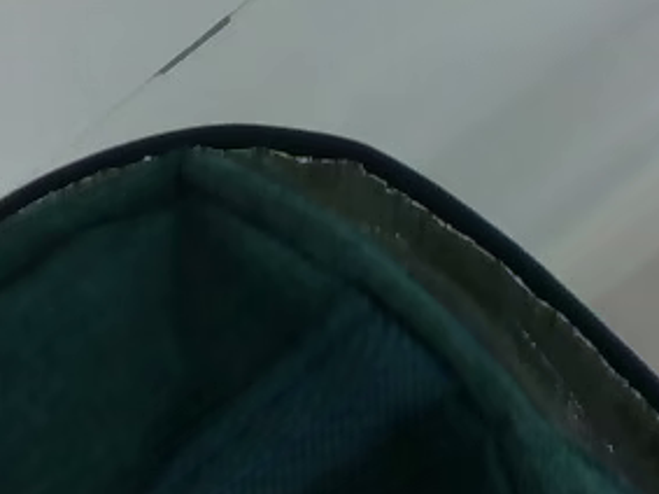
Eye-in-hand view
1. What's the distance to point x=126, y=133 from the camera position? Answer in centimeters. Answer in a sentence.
The range from the camera to point x=126, y=133 is 70.9 centimeters.
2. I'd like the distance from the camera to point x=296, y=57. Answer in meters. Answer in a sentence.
Along the camera's viewing axis, point x=296, y=57 is 0.745 meters out.
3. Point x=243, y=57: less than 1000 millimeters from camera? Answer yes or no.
Yes
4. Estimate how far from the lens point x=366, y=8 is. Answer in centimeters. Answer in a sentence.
Point x=366, y=8 appears at a camera distance of 74.5 centimeters.
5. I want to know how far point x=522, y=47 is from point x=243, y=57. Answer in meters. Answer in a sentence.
Measured point to point, point x=522, y=47 and point x=243, y=57 are 0.266 meters apart.
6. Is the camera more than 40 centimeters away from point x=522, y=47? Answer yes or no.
Yes
